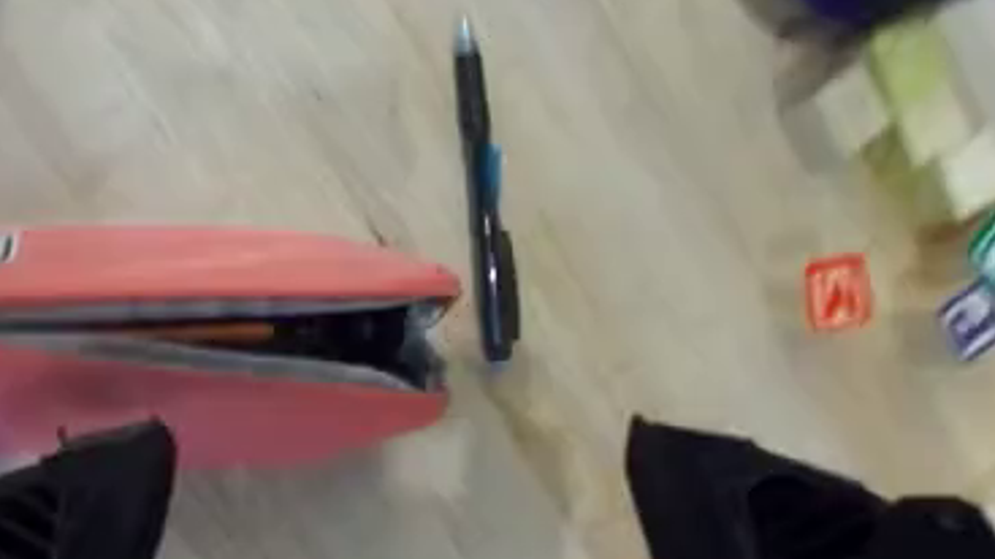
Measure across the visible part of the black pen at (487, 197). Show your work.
Physical size ≈ 14.0 cm
Endpoints: (470, 25), (504, 362)
Apparent size = √((504 - 470)² + (362 - 25)²) = 339 px
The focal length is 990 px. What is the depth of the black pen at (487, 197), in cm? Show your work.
Distance = focal length × physical size / apparent size = 990 × 14.0 / 339 = 40.9 cm
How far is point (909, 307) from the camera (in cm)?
45.7
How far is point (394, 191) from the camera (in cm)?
41.2
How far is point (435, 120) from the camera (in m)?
0.41
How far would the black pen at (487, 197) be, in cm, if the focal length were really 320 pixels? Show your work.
Distance = focal length × physical size / apparent size = 320 × 14.0 / 339 = 13.2 cm
